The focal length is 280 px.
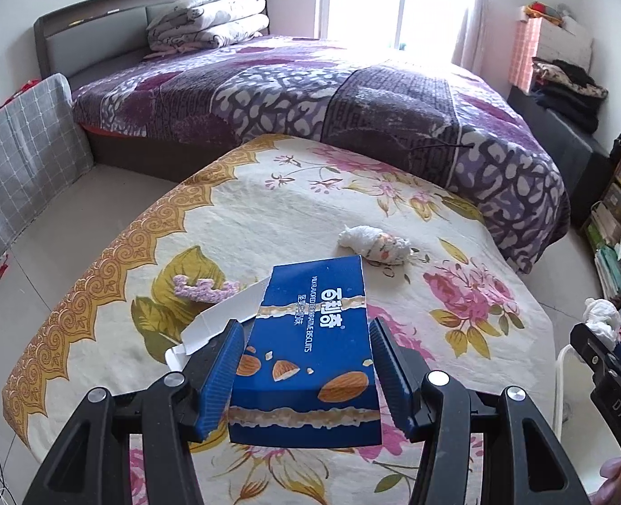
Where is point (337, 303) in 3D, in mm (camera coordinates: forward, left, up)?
(128, -13, -24)

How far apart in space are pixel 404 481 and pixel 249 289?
22.8 cm

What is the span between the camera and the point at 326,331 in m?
0.114

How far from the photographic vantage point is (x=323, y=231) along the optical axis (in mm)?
351

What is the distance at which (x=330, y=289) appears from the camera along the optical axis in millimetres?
139

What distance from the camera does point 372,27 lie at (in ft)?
6.022

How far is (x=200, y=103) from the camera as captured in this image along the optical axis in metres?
0.586

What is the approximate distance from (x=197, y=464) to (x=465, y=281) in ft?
1.155

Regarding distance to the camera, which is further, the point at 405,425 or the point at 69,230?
the point at 69,230

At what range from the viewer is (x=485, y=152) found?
1.413 ft

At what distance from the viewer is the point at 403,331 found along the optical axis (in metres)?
0.269

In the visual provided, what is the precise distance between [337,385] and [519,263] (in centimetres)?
54.8

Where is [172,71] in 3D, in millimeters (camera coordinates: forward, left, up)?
(753, 494, 653)

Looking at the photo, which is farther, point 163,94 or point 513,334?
point 163,94

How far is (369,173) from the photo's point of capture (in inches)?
17.61

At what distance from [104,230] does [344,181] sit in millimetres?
770

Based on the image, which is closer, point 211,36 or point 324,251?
point 324,251
